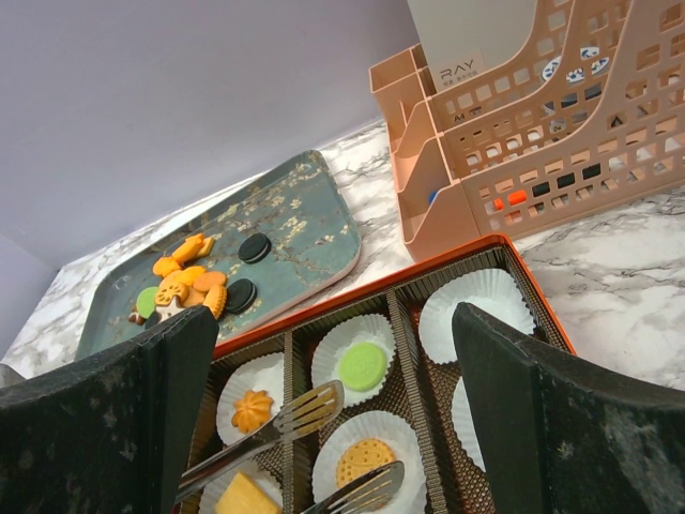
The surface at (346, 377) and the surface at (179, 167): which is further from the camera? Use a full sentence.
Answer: Given the surface at (346, 377) and the surface at (179, 167), the farther one from the lens is the surface at (179, 167).
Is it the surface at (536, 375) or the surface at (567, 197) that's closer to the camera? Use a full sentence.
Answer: Weighing the surface at (536, 375) against the surface at (567, 197) for camera distance, the nearer is the surface at (536, 375).
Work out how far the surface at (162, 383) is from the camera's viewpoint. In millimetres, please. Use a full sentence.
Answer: In camera coordinates, the surface at (162, 383) has a depth of 108 millimeters.
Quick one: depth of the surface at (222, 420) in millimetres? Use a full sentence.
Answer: Relative to the camera, the surface at (222, 420) sits at a depth of 400 millimeters.
